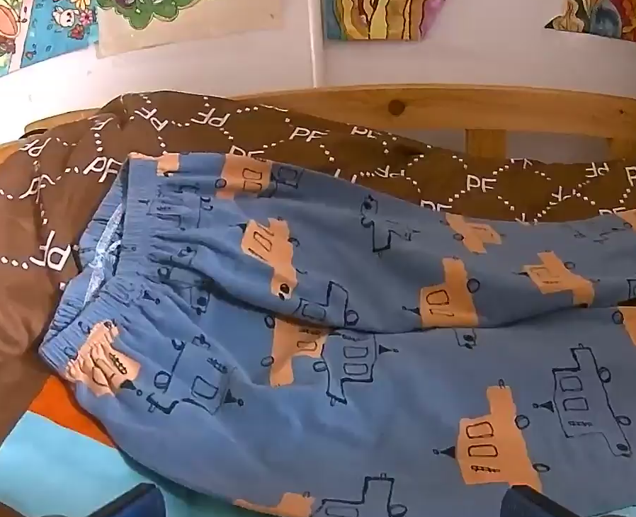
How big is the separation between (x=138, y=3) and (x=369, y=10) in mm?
312

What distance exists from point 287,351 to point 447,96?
399 mm

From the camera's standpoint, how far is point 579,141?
0.585m

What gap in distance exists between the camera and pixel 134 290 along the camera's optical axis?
318mm

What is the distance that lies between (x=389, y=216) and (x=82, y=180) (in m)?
0.259

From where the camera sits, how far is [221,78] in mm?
672

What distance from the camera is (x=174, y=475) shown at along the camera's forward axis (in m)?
0.224

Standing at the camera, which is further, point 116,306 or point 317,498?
point 116,306

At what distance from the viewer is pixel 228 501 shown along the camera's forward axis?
0.219m

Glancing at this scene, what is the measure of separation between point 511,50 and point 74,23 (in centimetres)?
60.3

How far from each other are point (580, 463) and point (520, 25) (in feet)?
1.897

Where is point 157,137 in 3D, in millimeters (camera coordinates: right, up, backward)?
(-149, 118, -471)

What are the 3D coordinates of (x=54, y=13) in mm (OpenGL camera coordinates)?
(-385, 384, -655)

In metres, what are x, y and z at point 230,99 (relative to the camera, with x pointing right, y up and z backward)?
(-0.104, 0.194, -0.610)

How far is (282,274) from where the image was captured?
0.352 m

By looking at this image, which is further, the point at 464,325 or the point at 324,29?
the point at 324,29

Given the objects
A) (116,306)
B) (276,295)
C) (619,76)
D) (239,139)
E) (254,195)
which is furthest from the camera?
(619,76)

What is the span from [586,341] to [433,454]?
0.145 metres

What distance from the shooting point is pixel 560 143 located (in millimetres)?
591

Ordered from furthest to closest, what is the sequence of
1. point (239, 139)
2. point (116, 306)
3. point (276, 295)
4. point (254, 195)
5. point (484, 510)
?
point (239, 139)
point (254, 195)
point (276, 295)
point (116, 306)
point (484, 510)

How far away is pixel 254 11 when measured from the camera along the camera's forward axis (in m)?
0.639

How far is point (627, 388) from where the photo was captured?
11.22 inches

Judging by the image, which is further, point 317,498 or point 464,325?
point 464,325
